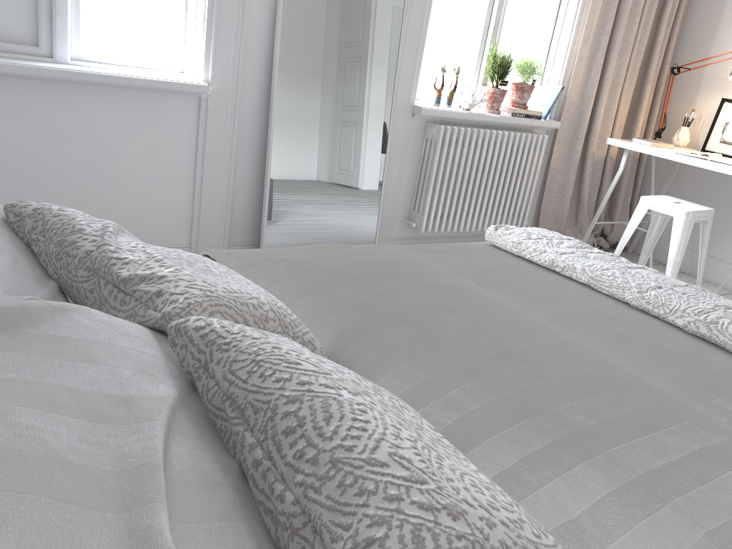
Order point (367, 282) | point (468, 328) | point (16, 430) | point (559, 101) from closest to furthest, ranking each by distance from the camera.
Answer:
point (16, 430) → point (468, 328) → point (367, 282) → point (559, 101)

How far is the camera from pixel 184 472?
0.60 m

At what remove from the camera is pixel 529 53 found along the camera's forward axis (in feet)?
12.0

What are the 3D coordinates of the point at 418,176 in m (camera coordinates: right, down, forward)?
(0.29, -0.54, 3.55)

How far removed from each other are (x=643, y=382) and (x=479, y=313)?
0.32 metres

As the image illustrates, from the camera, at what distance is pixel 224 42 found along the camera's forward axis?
2.71 meters

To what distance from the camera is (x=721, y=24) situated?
12.8 feet

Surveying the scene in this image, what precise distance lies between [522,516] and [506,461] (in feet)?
0.80

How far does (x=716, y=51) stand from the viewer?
3.95 m

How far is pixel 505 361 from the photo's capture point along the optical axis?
1.06 m

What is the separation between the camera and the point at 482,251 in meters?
1.95

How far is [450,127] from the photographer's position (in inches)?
133

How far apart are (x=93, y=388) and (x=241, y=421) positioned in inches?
6.3

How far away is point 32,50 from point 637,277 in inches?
91.5

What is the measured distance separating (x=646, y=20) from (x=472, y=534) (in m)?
4.19

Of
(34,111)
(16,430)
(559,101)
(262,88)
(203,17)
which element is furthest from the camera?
(559,101)

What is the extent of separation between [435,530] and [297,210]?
2688 millimetres

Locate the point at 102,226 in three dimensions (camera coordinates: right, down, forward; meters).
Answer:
(-0.44, -0.08, 1.07)

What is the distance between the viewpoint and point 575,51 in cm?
382

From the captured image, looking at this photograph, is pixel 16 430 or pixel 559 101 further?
pixel 559 101

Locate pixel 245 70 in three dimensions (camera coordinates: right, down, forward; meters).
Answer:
(-0.54, -0.90, 2.82)

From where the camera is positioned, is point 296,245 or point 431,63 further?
point 431,63
